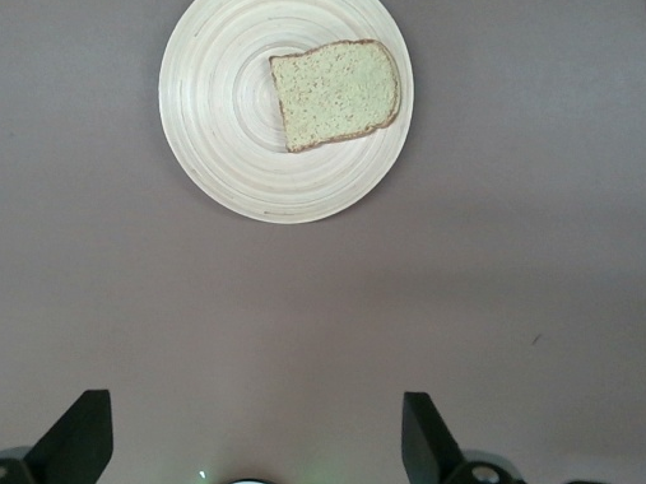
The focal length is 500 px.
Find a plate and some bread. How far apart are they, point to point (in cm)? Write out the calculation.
Plate: at (279, 7), depth ≈ 58.2 cm
Bread: at (339, 88), depth ≈ 58.1 cm
Gap in the image plane ≈ 12.0 cm
Depth gap = 58.2 − 58.1 = 0.1 cm
Straight-line distance = √(gap in the image plane² + depth gap²) = √(12.0² + 0.1²) = 12.0 cm
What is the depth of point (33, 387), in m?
0.719
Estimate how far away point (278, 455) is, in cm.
72.4
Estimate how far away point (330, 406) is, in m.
0.704
